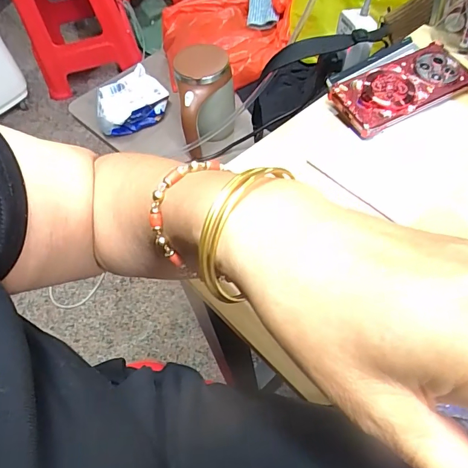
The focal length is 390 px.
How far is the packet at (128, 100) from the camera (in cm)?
70.9
